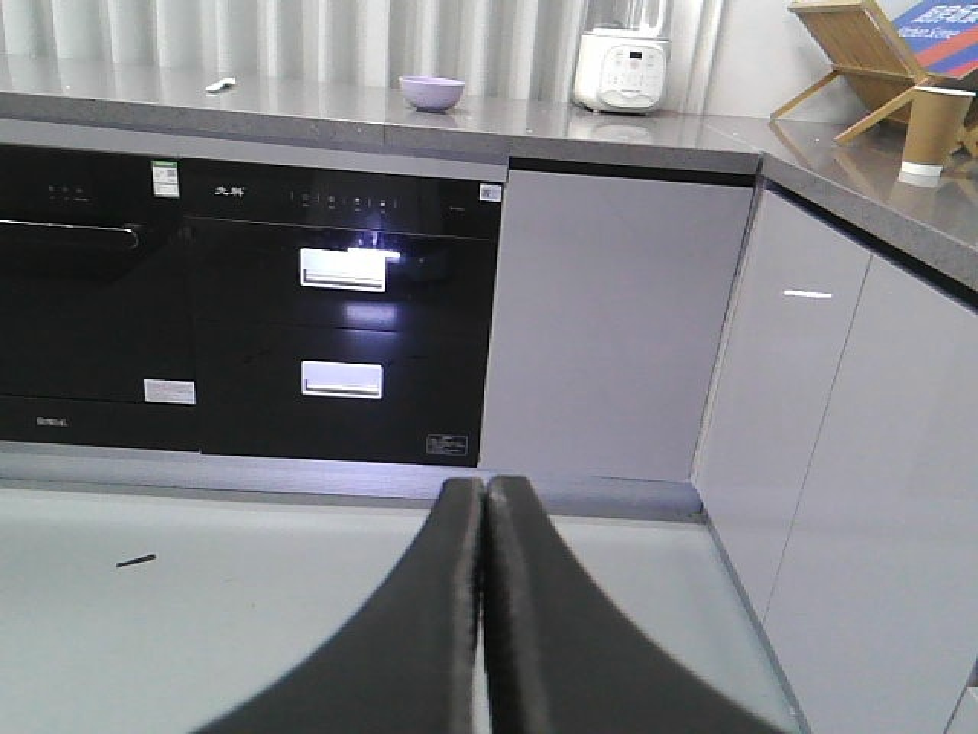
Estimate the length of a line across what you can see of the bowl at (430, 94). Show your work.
True span ≈ 11.3 cm
Opposite edges: (404, 94), (460, 94)
Span in pixels = 460 - 404 = 56 px
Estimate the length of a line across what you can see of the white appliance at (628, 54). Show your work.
True span ≈ 20.6 cm
Opposite edges: (579, 49), (667, 59)
Span in pixels = √((667 - 579)² + (59 - 49)²) = 89 px
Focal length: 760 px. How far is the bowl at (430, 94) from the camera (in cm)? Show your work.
Depth = focal length · true span / span in pixels = 760 · 11.3 / 56 = 153.4 cm
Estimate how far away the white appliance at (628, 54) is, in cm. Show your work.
Depth = focal length · true span / span in pixels = 760 · 20.6 / 89 = 175.9 cm
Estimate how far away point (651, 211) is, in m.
1.426
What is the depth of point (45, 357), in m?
1.529
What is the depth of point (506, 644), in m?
0.084
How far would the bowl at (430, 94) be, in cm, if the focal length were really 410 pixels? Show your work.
Depth = focal length · true span / span in pixels = 410 · 11.3 / 56 = 82.7 cm
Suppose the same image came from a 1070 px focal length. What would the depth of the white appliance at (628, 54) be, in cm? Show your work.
Depth = focal length · true span / span in pixels = 1070 · 20.6 / 89 = 247.7 cm
